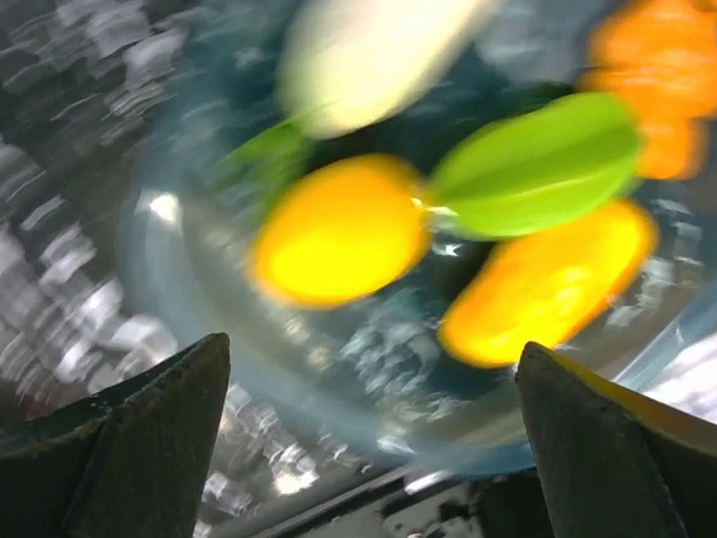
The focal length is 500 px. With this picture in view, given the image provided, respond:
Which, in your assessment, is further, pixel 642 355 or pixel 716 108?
pixel 642 355

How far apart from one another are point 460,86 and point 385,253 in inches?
3.83

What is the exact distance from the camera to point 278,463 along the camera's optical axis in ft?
1.205

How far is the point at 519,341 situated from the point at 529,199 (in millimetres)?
78

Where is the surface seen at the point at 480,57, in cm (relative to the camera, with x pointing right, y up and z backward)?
(6.1, 10.6, -24.9)

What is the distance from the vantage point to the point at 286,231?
0.230m

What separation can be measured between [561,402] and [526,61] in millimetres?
197

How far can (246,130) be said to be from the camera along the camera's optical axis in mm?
266

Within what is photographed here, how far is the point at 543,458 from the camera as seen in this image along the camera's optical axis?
124 millimetres

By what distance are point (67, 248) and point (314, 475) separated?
0.755 feet

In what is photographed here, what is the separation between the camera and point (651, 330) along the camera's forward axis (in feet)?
1.044

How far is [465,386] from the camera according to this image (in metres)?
0.339

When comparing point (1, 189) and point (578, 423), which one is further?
point (1, 189)

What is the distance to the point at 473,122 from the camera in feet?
0.861

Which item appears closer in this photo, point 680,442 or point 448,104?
point 680,442

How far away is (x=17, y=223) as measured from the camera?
287 millimetres

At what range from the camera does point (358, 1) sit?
0.662 feet

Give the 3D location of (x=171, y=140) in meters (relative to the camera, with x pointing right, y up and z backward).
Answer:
(-0.099, 0.068, -0.268)

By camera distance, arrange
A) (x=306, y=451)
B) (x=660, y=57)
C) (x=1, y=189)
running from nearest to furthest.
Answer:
(x=660, y=57), (x=1, y=189), (x=306, y=451)

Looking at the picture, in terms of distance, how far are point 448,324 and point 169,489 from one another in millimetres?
199

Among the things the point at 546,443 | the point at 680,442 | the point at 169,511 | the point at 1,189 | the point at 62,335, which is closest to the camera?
the point at 680,442

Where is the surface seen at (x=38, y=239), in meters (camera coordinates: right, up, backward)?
(-0.184, 0.017, -0.291)

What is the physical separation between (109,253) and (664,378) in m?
0.373
